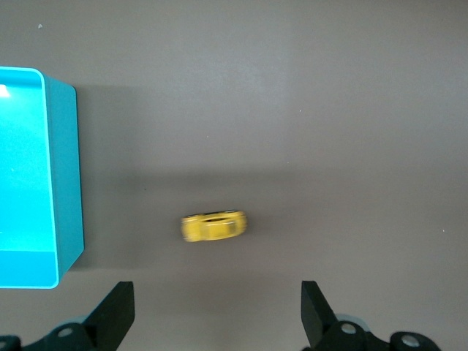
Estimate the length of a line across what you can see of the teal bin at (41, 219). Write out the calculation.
True size ≈ 31.8 cm
Edge pixels: (42, 73), (42, 287)
Apparent size = 287 - 73 = 214 px
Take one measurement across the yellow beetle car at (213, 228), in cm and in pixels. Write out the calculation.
True size ≈ 5.0 cm
Edge pixels: (212, 212), (215, 239)
Apparent size = sqrt((215 - 212)^2 + (239 - 212)^2) = 27 px
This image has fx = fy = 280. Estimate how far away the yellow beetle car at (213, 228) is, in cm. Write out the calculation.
Distance from the camera = focal length * true size / apparent size = 280 * 5.0 / 27 = 51.9 cm
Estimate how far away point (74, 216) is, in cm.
47.7
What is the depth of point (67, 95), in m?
0.44
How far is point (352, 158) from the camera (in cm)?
51.0
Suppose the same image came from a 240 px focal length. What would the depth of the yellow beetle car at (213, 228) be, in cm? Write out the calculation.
Distance from the camera = focal length * true size / apparent size = 240 * 5.0 / 27 = 44.4 cm
